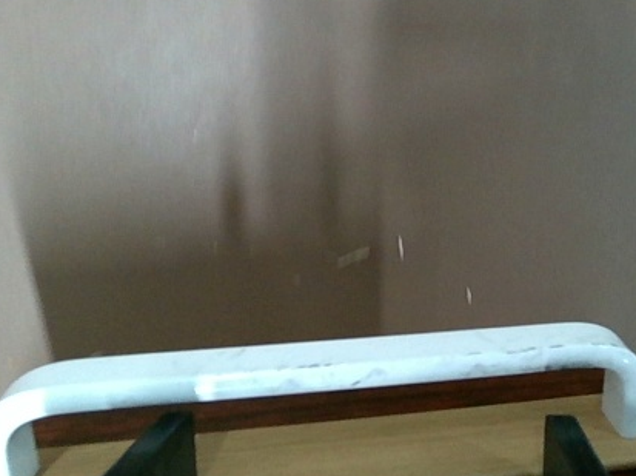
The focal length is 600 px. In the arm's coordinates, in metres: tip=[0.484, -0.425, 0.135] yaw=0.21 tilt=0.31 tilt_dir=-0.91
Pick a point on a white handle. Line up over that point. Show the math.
White handle: pixel (91, 384)
Where the gripper would land: (345, 230)
Gap right in the picture ≈ -0.067 m
Gap up in the picture ≈ 0.028 m (as if seen from straight overhead; perspective puts the point's pixel below the landing spot)
Picture right, in the arm's axes = (cos(yaw), sin(yaw)) = (cos(0.21), sin(0.21)) = (0.978, 0.208)
Picture up, in the arm's axes = (-sin(yaw), cos(yaw)) = (-0.208, 0.978)
Move = gap right × picture right + gap up × picture up = -0.067 × (0.978, 0.208) + 0.028 × (-0.208, 0.978) = (-0.071, 0.013) m
Goal = tip + move = (0.484, -0.425) + (-0.071, 0.013) = (0.413, -0.412) m
Distance to move = √((-0.071)² + 0.013²) = 0.072 m
Lined up to begin with (within 0.02 m)? 0.072 ≥ 0.02, so no
